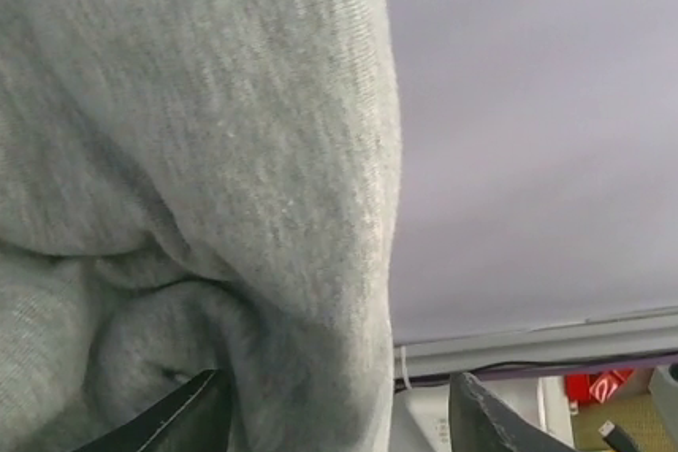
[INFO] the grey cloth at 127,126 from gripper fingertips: 2.9 in
